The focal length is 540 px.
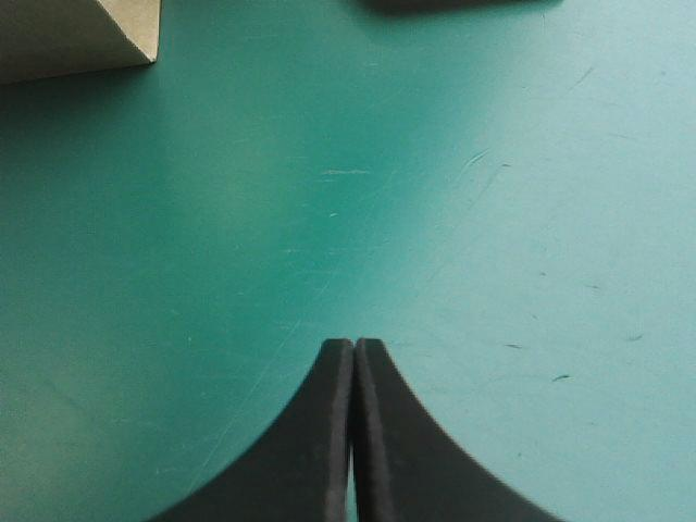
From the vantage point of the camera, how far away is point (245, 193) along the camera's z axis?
0.246 meters

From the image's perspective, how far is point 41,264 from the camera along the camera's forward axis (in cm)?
23.1

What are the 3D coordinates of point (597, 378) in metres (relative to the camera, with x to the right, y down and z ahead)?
(0.089, 0.051, 0.192)

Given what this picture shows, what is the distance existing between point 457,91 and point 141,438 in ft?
0.698

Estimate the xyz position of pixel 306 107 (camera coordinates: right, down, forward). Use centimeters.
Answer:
(-2.1, -6.6, 27.5)

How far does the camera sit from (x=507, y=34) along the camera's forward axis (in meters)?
0.301

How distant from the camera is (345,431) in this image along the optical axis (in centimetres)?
8.5

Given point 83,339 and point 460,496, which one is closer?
point 460,496

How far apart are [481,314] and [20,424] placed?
17.3cm

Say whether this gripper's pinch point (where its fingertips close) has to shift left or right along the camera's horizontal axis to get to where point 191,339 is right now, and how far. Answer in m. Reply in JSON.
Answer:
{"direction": "left", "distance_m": 0.061}

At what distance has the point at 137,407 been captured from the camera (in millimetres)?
195

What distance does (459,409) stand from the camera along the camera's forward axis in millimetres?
188

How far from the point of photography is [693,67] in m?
0.279

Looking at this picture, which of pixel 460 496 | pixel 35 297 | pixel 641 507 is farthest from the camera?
pixel 35 297

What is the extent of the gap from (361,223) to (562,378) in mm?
99

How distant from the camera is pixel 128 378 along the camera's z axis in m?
0.201

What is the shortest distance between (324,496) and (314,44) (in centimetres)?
27.6

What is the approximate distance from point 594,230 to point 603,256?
0.042 feet

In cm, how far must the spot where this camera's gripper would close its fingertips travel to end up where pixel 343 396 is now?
3.1

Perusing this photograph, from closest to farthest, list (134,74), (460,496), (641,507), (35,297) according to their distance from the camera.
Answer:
(460,496), (641,507), (35,297), (134,74)

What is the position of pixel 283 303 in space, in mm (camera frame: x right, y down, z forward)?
(-25, 27, 215)

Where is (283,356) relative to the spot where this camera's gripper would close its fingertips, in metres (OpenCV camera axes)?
(-0.025, 0.013, 0.080)

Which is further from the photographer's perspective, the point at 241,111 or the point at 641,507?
the point at 241,111

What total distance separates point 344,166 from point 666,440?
0.164 metres

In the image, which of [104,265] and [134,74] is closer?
[104,265]

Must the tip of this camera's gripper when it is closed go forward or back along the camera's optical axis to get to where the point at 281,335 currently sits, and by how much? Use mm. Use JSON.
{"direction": "forward", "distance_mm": 85}

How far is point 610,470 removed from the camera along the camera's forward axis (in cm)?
17.6
